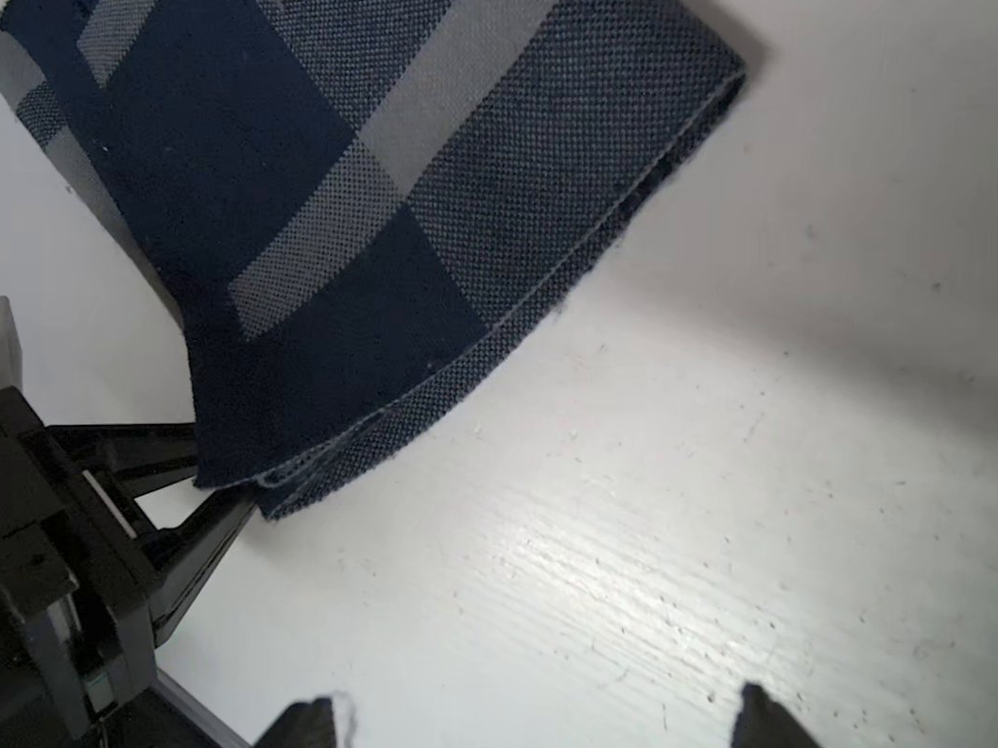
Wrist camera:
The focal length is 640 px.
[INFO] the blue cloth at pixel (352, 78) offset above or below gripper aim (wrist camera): up 0.073 metres
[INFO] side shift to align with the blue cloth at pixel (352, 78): left 0.067 metres
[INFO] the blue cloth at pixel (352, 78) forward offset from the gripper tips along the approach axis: 0.196 metres
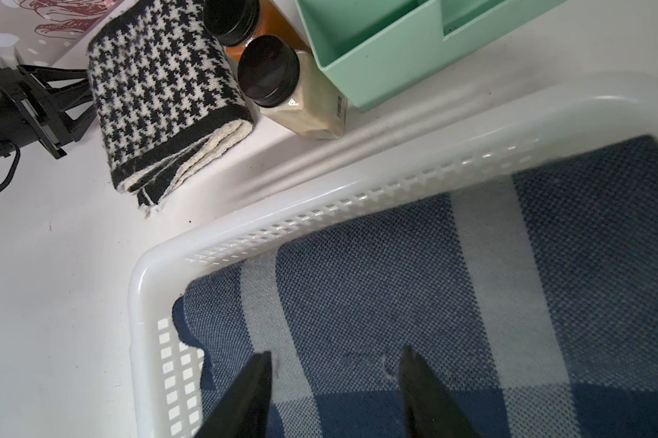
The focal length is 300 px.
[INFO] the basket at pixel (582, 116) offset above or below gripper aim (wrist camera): up 0.059 metres
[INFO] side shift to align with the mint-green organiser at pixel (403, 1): right 0.059 metres
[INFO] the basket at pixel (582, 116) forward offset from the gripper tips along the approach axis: 0.076 metres
